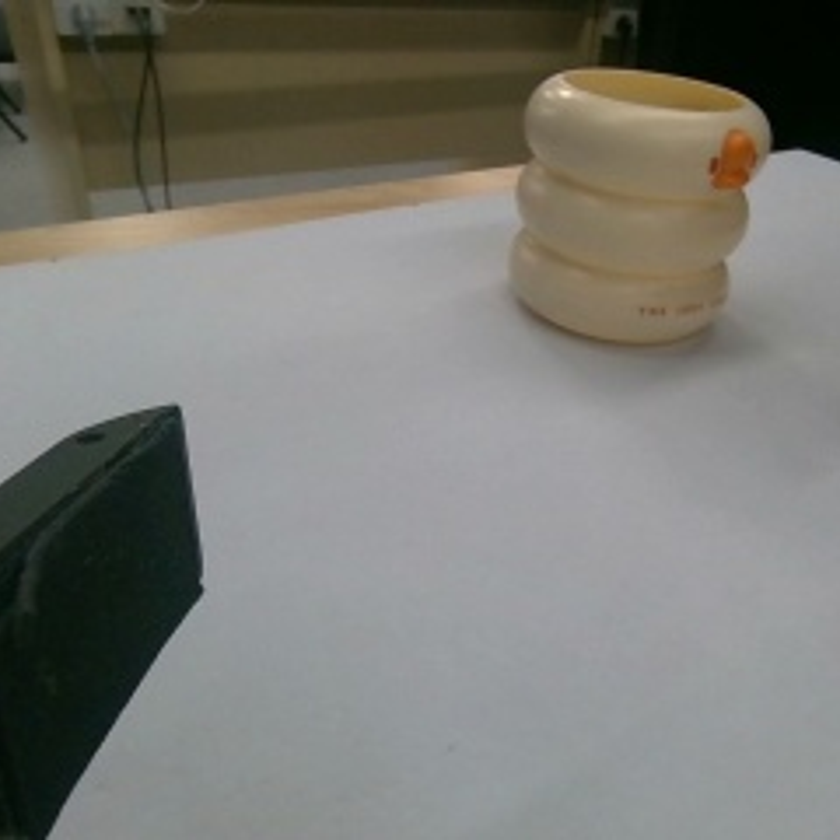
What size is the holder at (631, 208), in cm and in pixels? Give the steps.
Actual span ~ 9.6 cm
Edge pixels: (519, 195), (745, 218)
Span in the image = sqrt((745 - 519)**2 + (218 - 195)**2) = 227 px
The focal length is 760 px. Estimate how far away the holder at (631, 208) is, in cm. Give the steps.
Depth = focal length * actual span / span in the image = 760 * 9.6 / 227 = 32.1 cm
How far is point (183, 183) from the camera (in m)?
1.480
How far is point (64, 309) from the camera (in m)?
0.321
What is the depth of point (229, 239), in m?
0.399
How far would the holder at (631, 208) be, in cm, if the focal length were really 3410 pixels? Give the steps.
Depth = focal length * actual span / span in the image = 3410 * 9.6 / 227 = 144.2 cm
